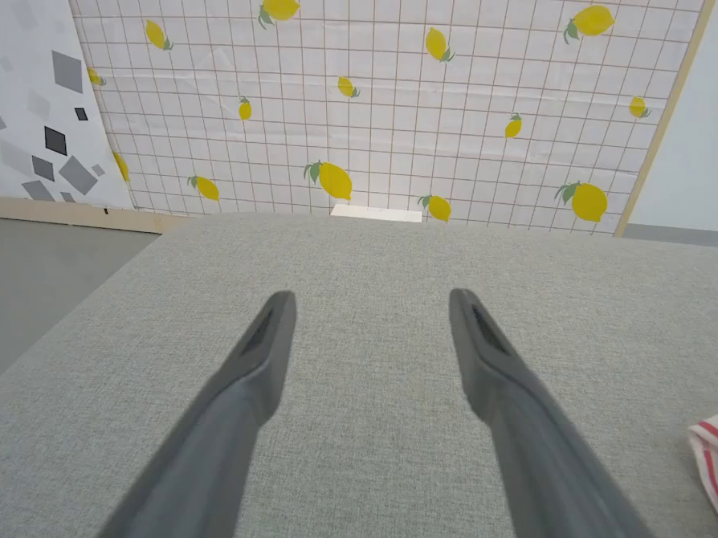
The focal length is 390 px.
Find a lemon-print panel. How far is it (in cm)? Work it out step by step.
Pixel: (365, 103)
Opposite edges: (102, 117), (669, 117)
Size in the image = 669 - 102 = 567 px
True size ≈ 128.7 cm
Depth = focal length × true size / size in the image = 390 × 128.7 / 567 = 88.5 cm
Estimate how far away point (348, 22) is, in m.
0.764
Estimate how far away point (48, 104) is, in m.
0.962
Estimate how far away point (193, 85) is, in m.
0.881
